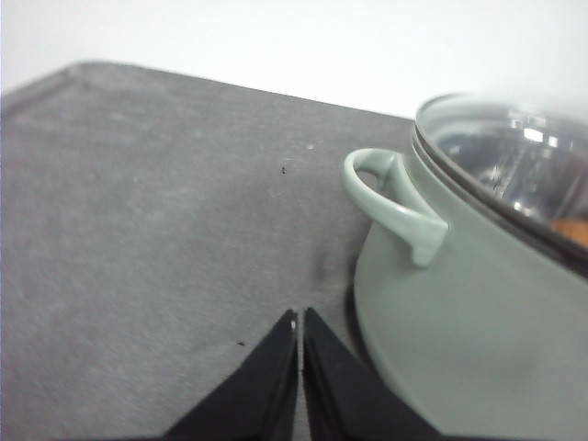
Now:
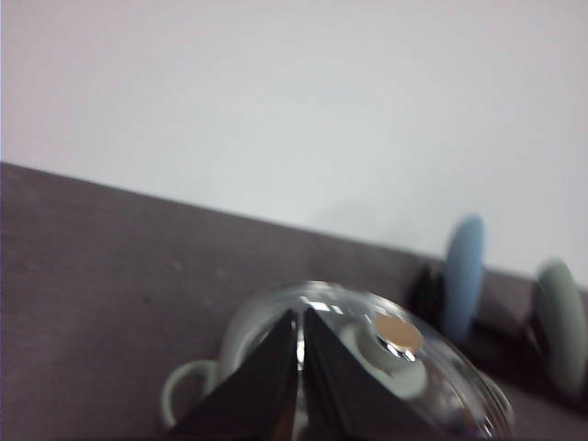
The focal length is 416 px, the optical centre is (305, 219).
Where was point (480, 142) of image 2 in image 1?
out of view
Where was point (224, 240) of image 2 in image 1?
[355, 129]
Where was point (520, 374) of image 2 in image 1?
out of view
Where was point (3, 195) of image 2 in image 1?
[132, 86]
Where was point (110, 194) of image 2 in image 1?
[233, 89]
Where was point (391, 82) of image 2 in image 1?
out of view
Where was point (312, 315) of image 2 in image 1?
on the gripper
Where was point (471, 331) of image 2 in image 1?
out of view
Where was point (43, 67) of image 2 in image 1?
out of view
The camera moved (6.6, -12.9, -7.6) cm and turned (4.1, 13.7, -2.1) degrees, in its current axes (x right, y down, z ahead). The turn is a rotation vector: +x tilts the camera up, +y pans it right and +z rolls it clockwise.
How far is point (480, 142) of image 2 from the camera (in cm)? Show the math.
Match in image 1: out of view, so can't triangulate
Estimated depth ≈ 82.3 cm
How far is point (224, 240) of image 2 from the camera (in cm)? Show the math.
Match in image 1: (355, 129)
Lens distortion: small
Without the rotation = (355, 129) rotated by (-4.1, -13.7, 2.1) degrees = (258, 160)
Disparity in y = 160 − 240 = -80 px
Pixels from centre = 160 − 219 = -59 px
Depth = (focal length × move down − pixels from centre × move ahead) / disparity = (416 × (-12.9) − (-59) × (-7.6)) / (-80) = (-5366.4 − 448.4) / (-80) = -5814.8 / (-80) = 72.7 cm
